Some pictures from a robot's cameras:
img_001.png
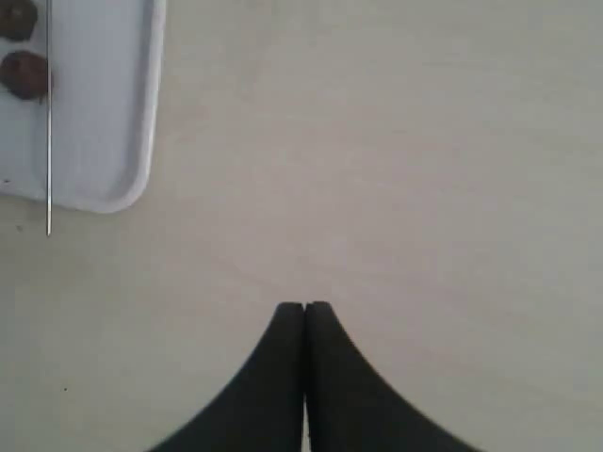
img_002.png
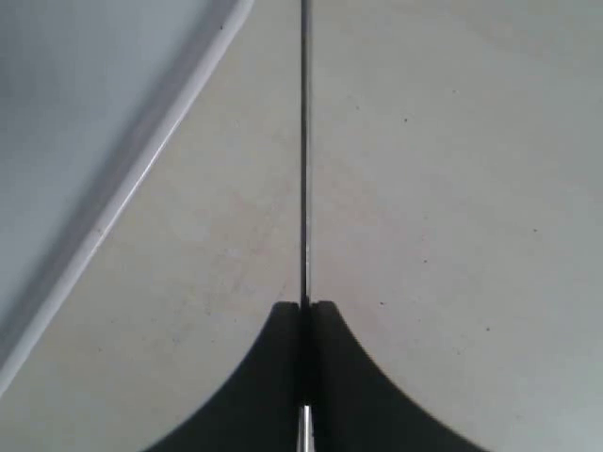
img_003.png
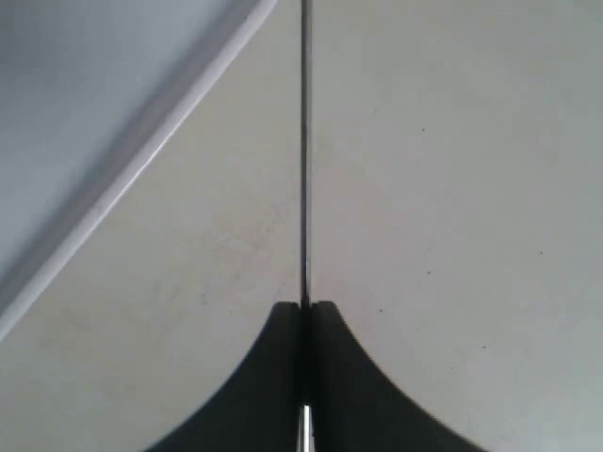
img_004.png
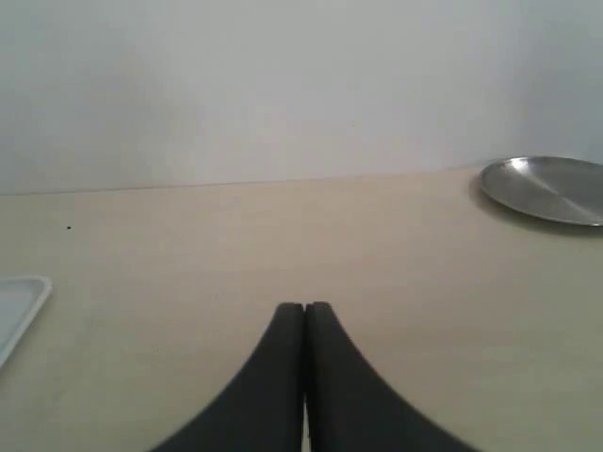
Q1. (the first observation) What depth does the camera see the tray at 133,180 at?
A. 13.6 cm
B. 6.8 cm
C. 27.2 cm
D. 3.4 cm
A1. C

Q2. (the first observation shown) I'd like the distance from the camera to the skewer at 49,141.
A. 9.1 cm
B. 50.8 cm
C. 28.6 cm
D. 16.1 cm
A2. C

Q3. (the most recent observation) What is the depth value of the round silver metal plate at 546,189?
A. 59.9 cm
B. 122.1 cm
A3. A

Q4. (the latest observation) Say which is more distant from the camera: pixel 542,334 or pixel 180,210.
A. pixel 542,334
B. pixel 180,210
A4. B

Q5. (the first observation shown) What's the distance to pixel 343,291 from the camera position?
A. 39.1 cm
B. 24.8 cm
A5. B

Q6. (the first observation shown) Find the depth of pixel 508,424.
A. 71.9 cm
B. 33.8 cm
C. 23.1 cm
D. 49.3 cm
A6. C

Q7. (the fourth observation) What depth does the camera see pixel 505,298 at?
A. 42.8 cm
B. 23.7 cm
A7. A

